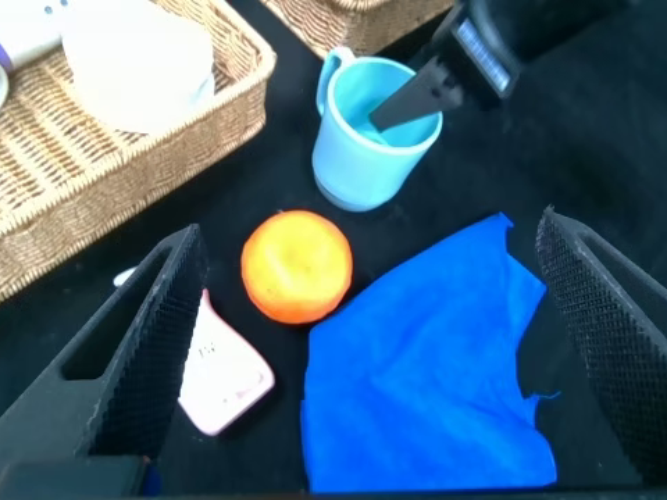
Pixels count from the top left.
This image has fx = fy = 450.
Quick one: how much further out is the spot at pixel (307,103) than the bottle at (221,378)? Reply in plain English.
13.5 cm more distance.
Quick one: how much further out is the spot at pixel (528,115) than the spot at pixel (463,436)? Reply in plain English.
18.2 cm more distance.
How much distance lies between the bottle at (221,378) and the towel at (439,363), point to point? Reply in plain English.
About 13.6 cm, straight-line.
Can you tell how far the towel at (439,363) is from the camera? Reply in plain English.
28.8 cm, roughly.
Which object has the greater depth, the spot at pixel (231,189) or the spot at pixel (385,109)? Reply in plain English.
The spot at pixel (231,189) is the more distant one.
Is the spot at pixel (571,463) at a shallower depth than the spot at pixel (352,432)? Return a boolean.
False
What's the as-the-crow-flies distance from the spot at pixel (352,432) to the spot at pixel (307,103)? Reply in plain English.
It's about 27.6 cm.
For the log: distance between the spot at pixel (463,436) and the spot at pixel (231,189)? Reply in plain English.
Around 23.8 cm.
